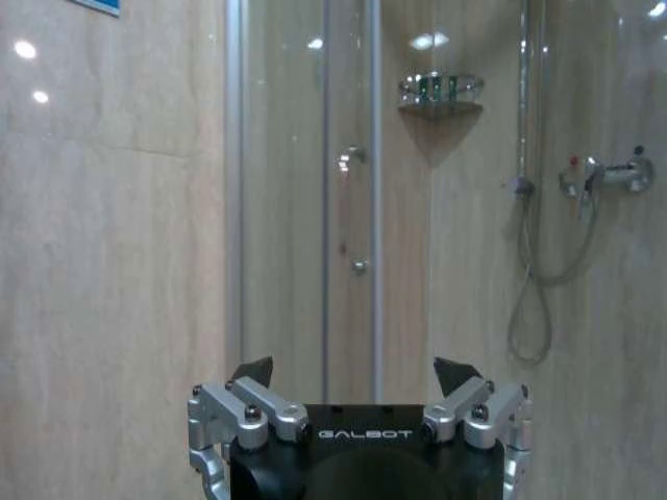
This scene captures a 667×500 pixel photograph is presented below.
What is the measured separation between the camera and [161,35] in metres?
0.77

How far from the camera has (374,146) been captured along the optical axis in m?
0.54

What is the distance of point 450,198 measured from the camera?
132.2 cm

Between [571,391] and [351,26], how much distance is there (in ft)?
3.34

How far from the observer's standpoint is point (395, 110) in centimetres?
124.5

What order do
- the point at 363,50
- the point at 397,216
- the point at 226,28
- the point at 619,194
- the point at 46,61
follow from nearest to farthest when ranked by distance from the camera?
the point at 363,50, the point at 46,61, the point at 226,28, the point at 619,194, the point at 397,216

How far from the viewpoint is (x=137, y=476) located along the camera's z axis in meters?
0.77

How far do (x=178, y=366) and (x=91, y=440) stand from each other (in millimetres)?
198

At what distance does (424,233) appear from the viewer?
4.504ft

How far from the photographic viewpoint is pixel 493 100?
118.9 cm

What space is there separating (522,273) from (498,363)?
0.825 ft

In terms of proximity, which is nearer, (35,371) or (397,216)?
(35,371)

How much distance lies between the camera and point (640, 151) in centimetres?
89.2

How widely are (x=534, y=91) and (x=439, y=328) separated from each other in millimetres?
714

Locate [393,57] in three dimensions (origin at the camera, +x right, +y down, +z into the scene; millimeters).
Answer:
(207, -540, 1231)

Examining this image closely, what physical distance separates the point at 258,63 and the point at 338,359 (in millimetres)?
609

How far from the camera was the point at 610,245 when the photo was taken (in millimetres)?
943

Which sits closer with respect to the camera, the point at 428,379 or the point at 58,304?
the point at 58,304

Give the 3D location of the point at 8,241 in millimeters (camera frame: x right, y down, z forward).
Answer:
(-616, -19, 633)

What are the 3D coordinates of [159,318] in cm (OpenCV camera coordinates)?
(-41.3, 11.1, 78.7)

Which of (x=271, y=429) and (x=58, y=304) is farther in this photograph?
(x=58, y=304)

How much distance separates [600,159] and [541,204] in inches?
6.89

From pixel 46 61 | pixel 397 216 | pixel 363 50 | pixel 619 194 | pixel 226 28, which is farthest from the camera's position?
pixel 397 216
